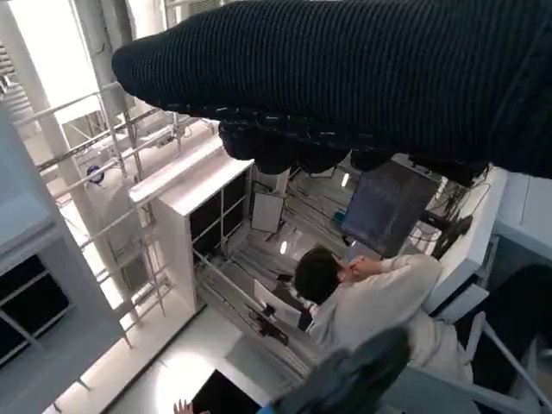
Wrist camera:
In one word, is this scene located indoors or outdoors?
Indoors
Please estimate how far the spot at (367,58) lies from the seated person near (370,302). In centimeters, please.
118.8
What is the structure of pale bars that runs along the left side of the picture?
It is a metal railing.
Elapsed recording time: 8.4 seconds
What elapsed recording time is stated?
The stated elapsed recording time is 8.4 seconds.
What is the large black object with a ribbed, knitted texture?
It is a black glove.
